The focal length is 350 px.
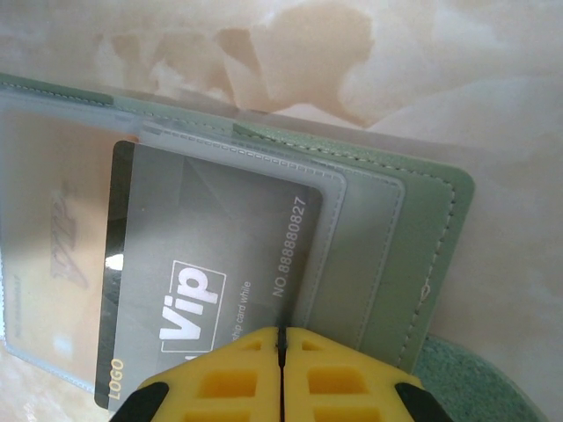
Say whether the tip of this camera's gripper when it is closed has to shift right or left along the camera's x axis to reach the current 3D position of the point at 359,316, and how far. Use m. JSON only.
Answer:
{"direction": "right", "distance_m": 0.018}

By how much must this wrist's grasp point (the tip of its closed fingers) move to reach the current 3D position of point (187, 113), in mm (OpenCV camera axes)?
(-26, -63, 0)

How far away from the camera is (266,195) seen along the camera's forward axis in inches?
3.32

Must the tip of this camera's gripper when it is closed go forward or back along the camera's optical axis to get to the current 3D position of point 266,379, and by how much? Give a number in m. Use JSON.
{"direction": "back", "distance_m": 0.028}

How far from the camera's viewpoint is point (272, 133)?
0.087 meters

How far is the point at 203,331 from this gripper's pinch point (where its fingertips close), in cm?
2.3

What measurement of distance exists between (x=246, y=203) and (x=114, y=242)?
0.141ft

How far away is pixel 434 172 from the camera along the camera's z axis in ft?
0.247

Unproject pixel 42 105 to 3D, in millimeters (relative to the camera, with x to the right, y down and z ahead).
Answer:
(-72, -33, 103)

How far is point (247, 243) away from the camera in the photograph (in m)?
0.088

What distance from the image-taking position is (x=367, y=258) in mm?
81

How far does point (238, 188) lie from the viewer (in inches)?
3.37

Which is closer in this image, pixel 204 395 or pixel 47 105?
pixel 204 395

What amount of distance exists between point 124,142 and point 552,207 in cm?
10.4

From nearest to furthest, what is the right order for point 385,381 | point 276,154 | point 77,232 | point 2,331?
point 385,381 → point 276,154 → point 77,232 → point 2,331

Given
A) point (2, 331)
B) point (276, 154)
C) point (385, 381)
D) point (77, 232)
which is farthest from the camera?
point (2, 331)

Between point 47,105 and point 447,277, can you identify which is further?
point 47,105

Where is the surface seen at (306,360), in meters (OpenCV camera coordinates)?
(0.005, 0.030, 0.072)

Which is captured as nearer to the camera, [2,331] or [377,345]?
[377,345]

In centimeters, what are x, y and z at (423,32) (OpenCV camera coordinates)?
(3.1, -4.0, 7.5)

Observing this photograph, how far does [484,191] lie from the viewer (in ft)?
0.249

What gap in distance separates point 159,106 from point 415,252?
0.256ft

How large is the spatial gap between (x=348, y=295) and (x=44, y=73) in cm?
12.1

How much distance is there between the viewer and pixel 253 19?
0.285ft

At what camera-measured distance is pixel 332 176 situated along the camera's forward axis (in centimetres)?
8.0

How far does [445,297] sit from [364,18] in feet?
0.223

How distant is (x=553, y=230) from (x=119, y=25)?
125 millimetres
